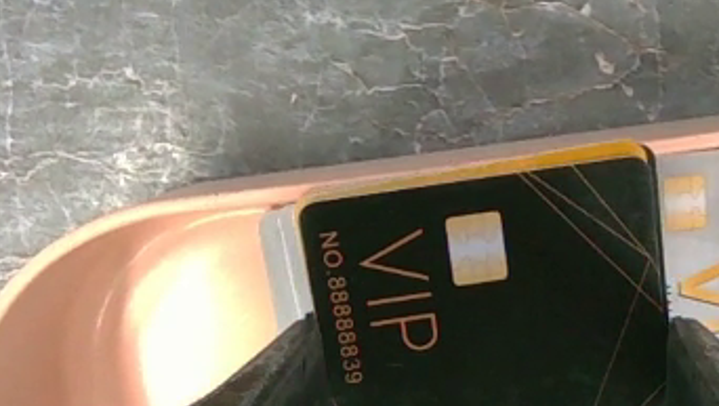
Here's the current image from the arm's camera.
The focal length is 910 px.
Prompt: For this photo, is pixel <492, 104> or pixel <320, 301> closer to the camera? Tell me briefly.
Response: Pixel <492, 104> and pixel <320, 301> differ in depth, and the closer of them is pixel <320, 301>.

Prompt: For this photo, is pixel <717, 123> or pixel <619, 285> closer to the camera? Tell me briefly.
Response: Pixel <717, 123> and pixel <619, 285> differ in depth, and the closer of them is pixel <619, 285>.

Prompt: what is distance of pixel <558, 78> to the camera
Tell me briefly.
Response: The z-distance from the camera to pixel <558, 78> is 18.1 cm.

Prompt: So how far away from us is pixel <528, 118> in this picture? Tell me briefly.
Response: Pixel <528, 118> has a depth from the camera of 18.2 cm.

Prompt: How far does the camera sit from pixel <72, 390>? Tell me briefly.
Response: The camera is separated from pixel <72, 390> by 18.0 cm.

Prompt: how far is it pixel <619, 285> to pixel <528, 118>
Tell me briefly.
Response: Pixel <619, 285> and pixel <528, 118> are 5.7 cm apart.

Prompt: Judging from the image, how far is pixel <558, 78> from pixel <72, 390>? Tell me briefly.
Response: Taking depth into account, pixel <558, 78> and pixel <72, 390> are 11.1 cm apart.

